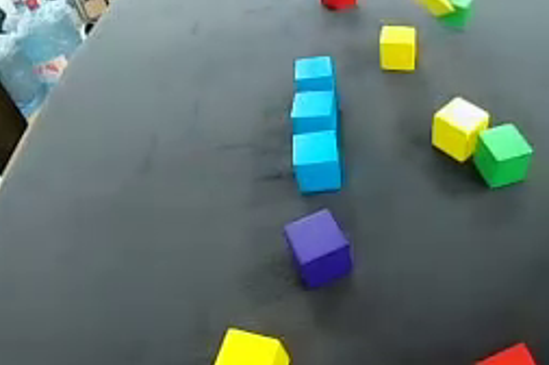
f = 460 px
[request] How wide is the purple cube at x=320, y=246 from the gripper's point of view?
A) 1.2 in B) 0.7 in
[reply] A
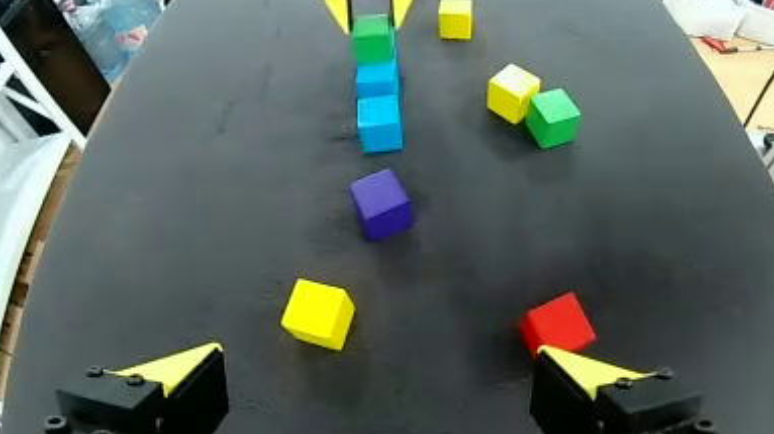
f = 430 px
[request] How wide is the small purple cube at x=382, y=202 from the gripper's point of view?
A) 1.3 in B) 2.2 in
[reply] A
